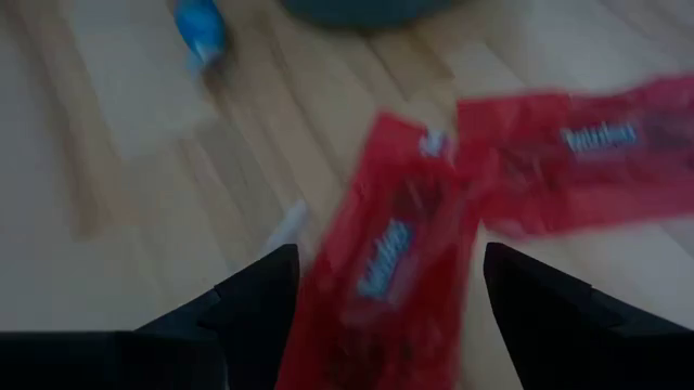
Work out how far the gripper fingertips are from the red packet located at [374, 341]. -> Approx. 26 mm.
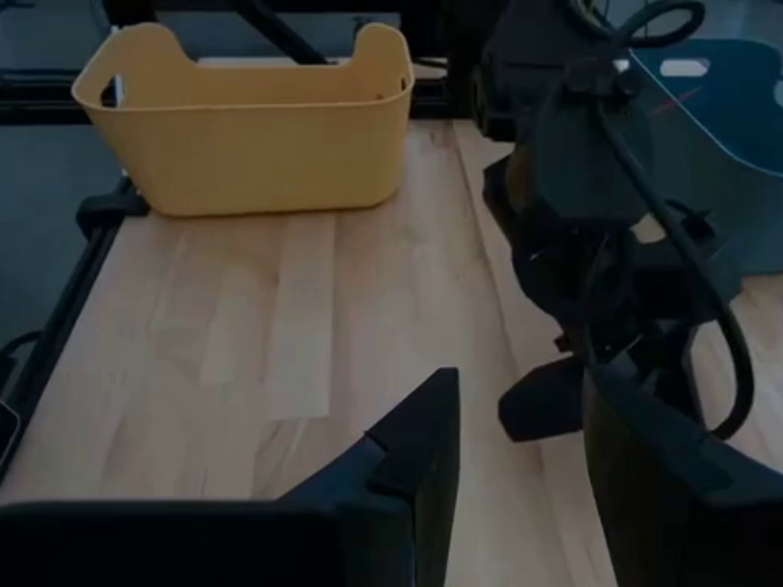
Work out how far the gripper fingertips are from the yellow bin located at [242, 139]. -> Approx. 405 mm.
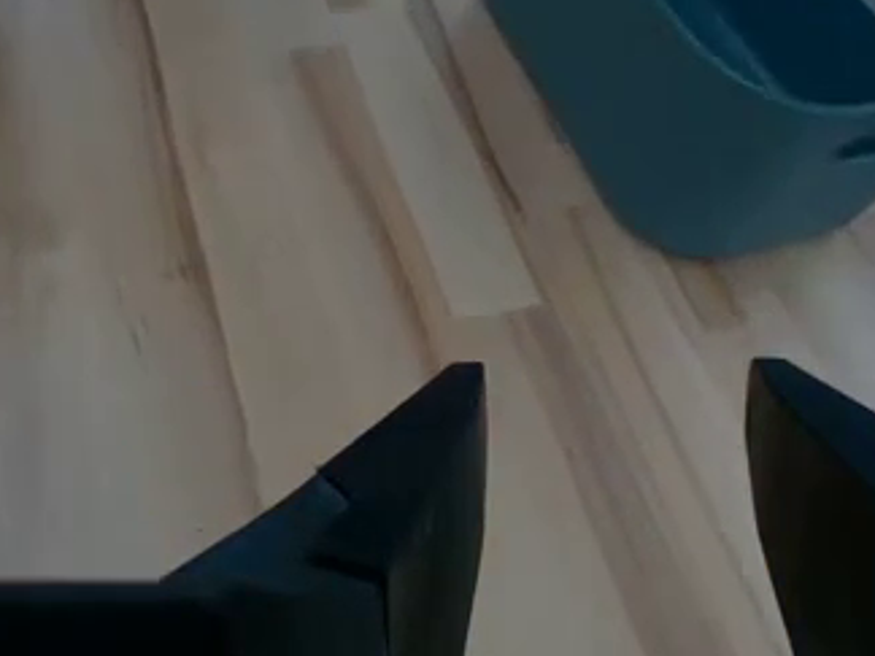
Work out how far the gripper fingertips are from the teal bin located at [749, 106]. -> Approx. 246 mm.
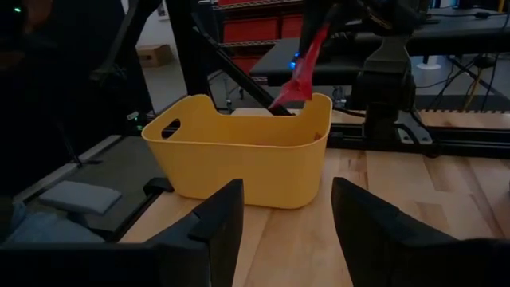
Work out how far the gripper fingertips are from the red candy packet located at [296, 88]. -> Approx. 196 mm.
